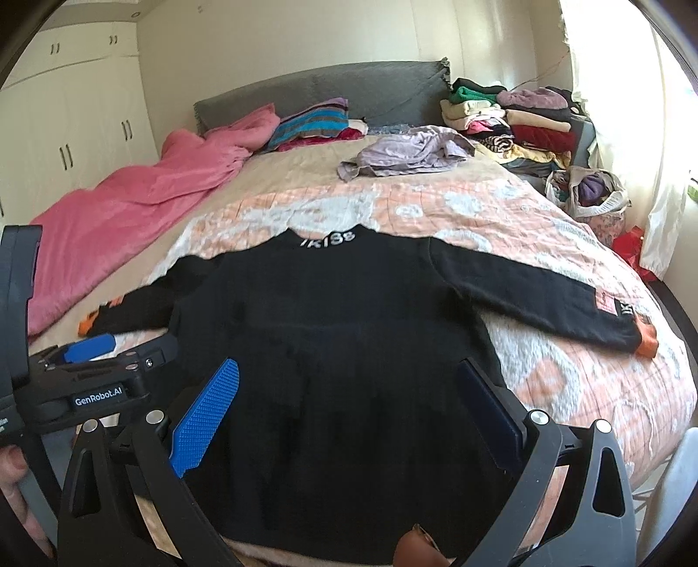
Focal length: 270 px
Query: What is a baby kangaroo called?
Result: A joey
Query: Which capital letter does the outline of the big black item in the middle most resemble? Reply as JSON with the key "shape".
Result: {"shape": "T"}
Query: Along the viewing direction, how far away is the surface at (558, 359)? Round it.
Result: Roughly 21 cm from the viewpoint.
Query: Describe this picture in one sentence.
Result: A black long-sleeved top is spread out on a bed in front of a pair of gripper jaws, with bedding and a pile of folded clothes behind it.
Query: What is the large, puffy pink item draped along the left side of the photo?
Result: It is a pink quilt or comforter.
